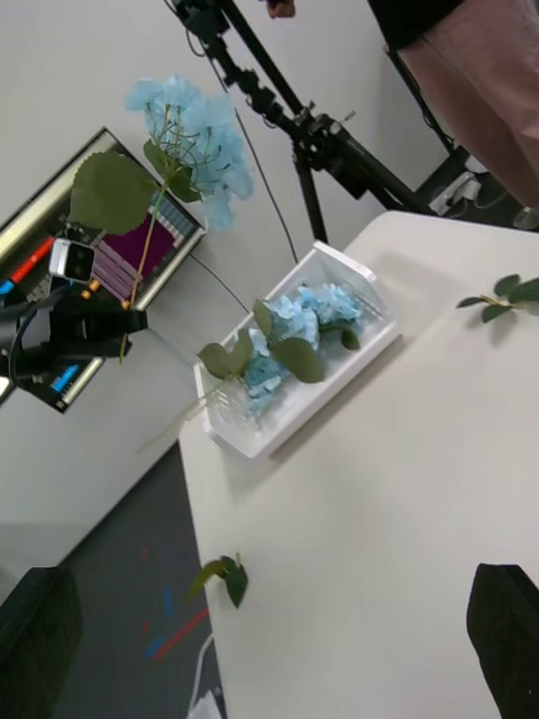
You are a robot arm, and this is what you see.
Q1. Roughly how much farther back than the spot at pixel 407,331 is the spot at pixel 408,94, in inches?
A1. 63.1

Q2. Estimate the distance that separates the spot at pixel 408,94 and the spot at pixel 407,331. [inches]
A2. 85.4

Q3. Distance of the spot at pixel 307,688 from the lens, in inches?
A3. 18.4

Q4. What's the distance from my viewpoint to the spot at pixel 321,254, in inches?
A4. 33.2

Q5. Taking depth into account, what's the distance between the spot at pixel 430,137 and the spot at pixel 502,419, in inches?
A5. 96.3

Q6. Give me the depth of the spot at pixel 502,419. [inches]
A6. 19.6

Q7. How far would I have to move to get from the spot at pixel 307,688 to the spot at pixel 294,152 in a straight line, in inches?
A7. 43.1

